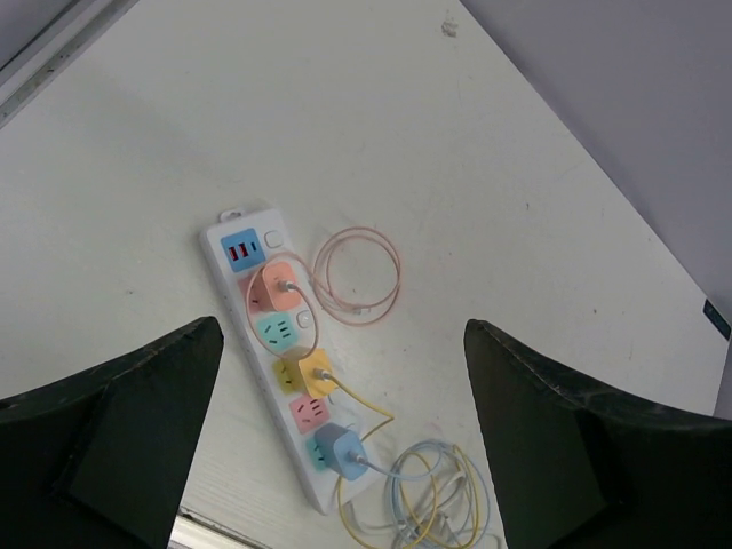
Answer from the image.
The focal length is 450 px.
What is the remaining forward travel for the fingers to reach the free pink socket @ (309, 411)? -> around 9.6 centimetres
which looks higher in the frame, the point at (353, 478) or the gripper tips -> the gripper tips
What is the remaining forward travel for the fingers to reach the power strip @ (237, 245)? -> around 20.5 centimetres
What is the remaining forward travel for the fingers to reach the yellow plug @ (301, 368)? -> around 10.7 centimetres
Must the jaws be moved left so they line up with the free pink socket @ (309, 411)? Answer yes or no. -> yes
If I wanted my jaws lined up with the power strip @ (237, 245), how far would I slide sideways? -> left: 10.8 centimetres
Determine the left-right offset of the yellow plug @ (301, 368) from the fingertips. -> left: 4.5 centimetres
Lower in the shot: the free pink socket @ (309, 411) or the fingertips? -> the free pink socket @ (309, 411)
